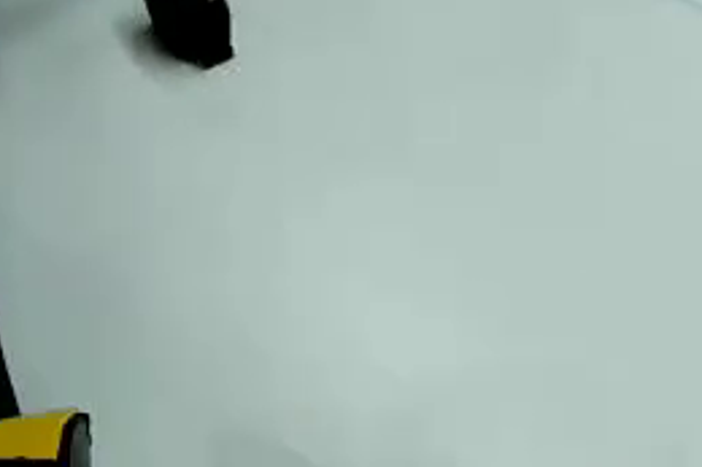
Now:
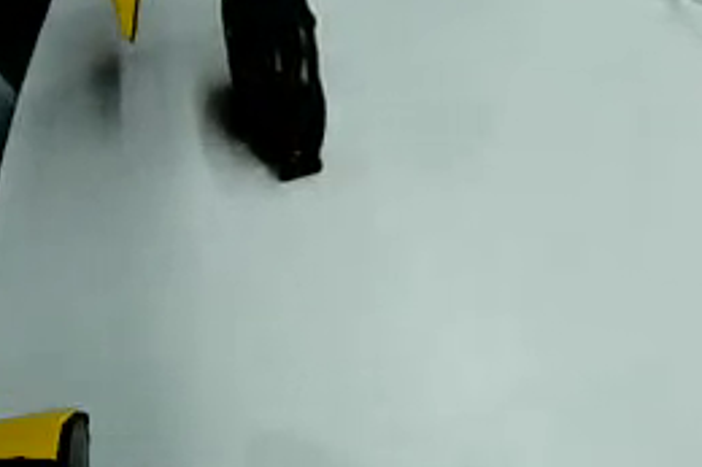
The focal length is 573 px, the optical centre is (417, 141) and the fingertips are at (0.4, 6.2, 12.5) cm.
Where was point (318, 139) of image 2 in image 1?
[227, 36]
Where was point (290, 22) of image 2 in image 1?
out of view
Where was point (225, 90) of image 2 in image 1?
[144, 24]
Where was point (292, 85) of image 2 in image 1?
[201, 1]
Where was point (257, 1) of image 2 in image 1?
out of view
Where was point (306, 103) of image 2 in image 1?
[214, 12]
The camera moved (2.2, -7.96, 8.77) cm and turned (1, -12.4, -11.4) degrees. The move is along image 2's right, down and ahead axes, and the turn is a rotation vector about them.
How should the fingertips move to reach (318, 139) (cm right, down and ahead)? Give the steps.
Match in image 1: (227, 36)
Lens distortion: too large to triangulate
Estimated depth ≈ 29.5 cm
Right of the camera = (x - centre x) · depth / focal length = (318 - 417) · 29.5 / 573 = -5.1 cm
Down from the camera = (y - centre y) · depth / focal length = (139 - 141) · 29.5 / 573 = -0.1 cm
Offset = (right, down, depth) - fingertips = (-5.1, -0.1, 29.5) - (0.4, 6.2, 12.5) = (-5.5, -6.3, 17.0) cm
Between the fingers? no
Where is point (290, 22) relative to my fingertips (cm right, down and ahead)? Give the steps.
Match in image 1: out of view, so can't triangulate
Estimated depth ≈ 28.5 cm
Right of the camera ≈ -6.6 cm
Down from the camera ≈ -6.1 cm
Offset = (right, down, depth) - fingertips = (-6.6, -6.1, 28.5) - (0.4, 6.2, 12.5) = (-7.0, -12.3, 16.0) cm
Between the fingers? no
